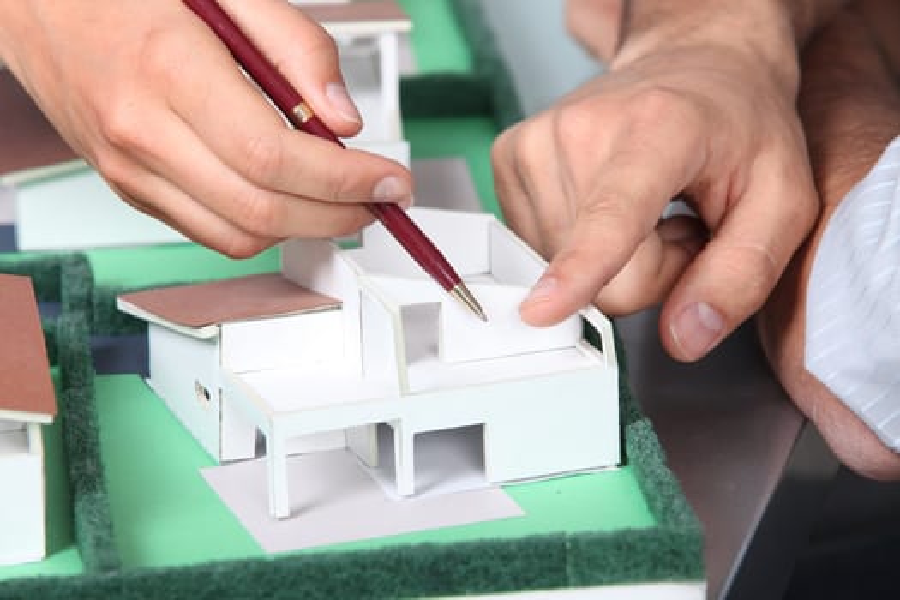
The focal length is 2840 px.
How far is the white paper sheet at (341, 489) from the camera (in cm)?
75.5
